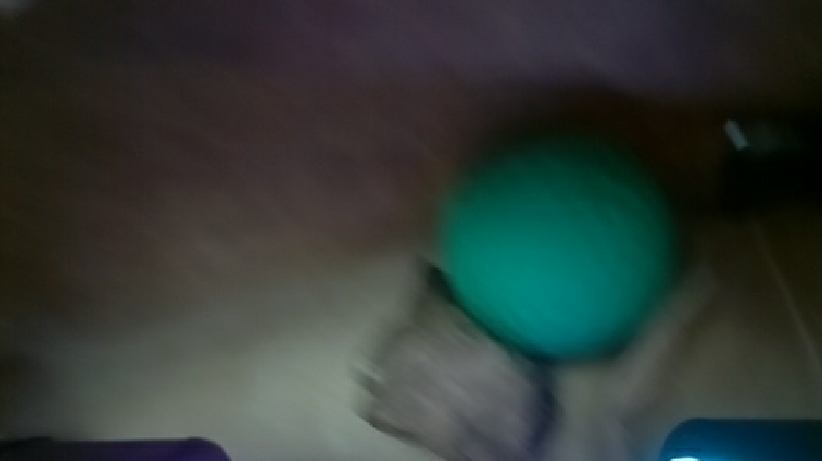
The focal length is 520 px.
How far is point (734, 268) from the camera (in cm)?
10.6
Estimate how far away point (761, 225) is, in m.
0.105
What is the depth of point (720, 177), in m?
0.104
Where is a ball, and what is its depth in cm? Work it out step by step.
Position in the image: (560, 231)
Edges: (480, 164), (641, 325)
Span in pixels = √((641 − 480)² + (325 − 164)²) = 228 px
Real span ≈ 4.0 cm
Depth = focal length × real span / span in pixels = 520 × 4.0 / 228 = 9.1 cm
